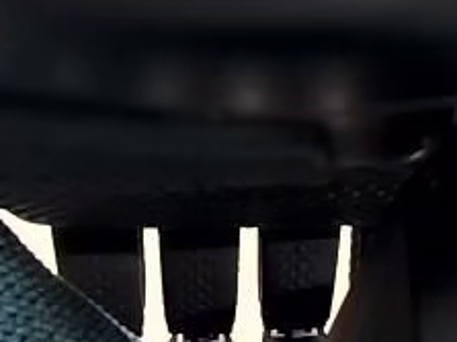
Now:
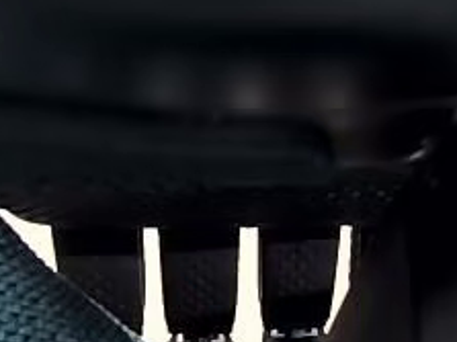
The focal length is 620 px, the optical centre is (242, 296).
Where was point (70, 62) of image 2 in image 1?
on the gripper
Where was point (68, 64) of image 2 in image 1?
on the gripper
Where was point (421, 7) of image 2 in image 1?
on the gripper
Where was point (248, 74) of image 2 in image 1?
on the gripper
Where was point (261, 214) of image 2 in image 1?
on the gripper
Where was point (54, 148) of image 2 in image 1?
on the gripper
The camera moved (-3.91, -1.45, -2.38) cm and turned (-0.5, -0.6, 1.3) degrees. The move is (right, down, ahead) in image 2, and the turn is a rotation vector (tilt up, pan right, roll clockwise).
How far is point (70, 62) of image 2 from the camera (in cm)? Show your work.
Same point in image 1: it moves with the camera, so can't triangulate
Estimated depth ≈ 5.7 cm
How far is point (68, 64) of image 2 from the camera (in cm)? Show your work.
Same point in image 1: it moves with the camera, so can't triangulate
Estimated depth ≈ 5.7 cm
